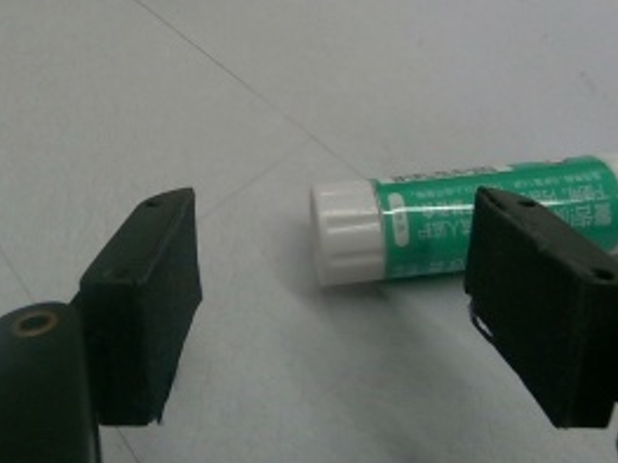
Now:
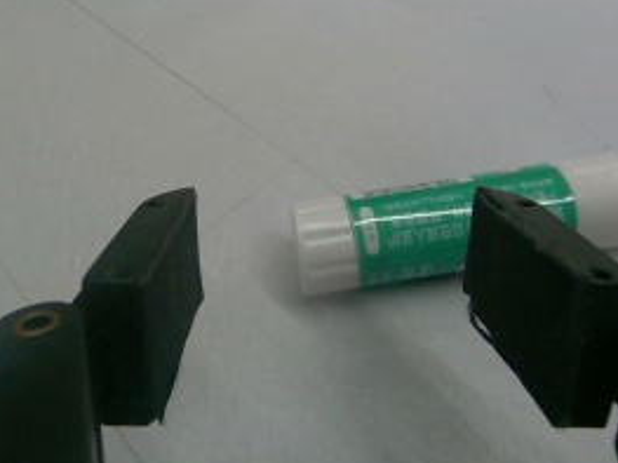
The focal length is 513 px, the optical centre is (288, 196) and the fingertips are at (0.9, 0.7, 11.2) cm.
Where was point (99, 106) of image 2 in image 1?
[102, 68]
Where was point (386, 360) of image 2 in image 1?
[408, 359]
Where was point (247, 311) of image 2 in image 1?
[258, 299]
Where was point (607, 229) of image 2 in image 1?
out of view
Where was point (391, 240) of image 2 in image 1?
[422, 232]
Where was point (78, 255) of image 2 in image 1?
[75, 228]
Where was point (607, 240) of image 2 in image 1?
out of view
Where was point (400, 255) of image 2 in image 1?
[431, 247]
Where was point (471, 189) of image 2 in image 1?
[507, 180]
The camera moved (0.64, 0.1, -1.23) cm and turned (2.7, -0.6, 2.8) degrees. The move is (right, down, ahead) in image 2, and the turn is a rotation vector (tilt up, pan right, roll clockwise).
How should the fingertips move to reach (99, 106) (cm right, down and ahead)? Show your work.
Same point in image 1: (102, 68)
Lens distortion: small
With the camera's turn undone = (102, 68) rotated by (-2.7, 0.6, -2.8) degrees = (105, 103)
Parallax in x = 105 - 99 = 6 px, too small to triangulate
Depth by eye: about 20.1 cm
Right of the camera = (x - centre x) * depth / focal length = (99 - 288) * 20.1 / 513 = -7.4 cm
Down from the camera = (y - centre y) * depth / focal length = (106 - 196) * 20.1 / 513 = -3.5 cm
Offset = (right, down, depth) - fingertips = (-7.4, -3.5, 20.1) - (0.9, 0.7, 11.2) = (-8.3, -4.2, 8.9) cm
Between the fingers? no
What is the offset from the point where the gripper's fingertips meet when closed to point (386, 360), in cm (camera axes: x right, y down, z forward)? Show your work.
Same point in image 1: (408, 359)
Lens distortion: small
With the camera's turn undone = (408, 359) rotated by (-2.7, 0.6, -2.8) degrees = (424, 380)
Parallax in x = 424 - 386 = 38 px
Pixels from centre = 424 - 288 = 136 px
Depth = (focal length * move right - pixels from centre * move ahead) / parallax = (513 * 0.64 - 136 * (-1.23)) / 38 = (328.32 - (-167.28)) / 38 = 495.6 / 38 = 13.0 cm
Right of the camera = (x - centre x) * depth / focal length = (386 - 288) * 13.0 / 513 = 2.5 cm
Down from the camera = (y - centre y) * depth / focal length = (360 - 196) * 13.0 / 513 = 4.2 cm
Offset = (right, down, depth) - fingertips = (2.5, 4.2, 13.0) - (0.9, 0.7, 11.2) = (1.6, 3.5, 1.8) cm
Between the fingers? no
